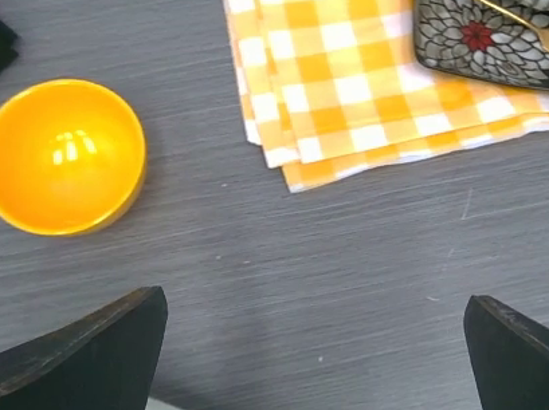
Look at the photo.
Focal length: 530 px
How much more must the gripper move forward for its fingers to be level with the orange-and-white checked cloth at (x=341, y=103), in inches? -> 10.7
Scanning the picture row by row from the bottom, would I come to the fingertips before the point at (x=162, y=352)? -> no
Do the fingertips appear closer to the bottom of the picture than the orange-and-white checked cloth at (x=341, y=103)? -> yes
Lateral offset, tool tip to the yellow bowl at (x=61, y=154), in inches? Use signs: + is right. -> -7.5
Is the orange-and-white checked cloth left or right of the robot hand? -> right
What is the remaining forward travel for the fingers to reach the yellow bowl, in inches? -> 8.5
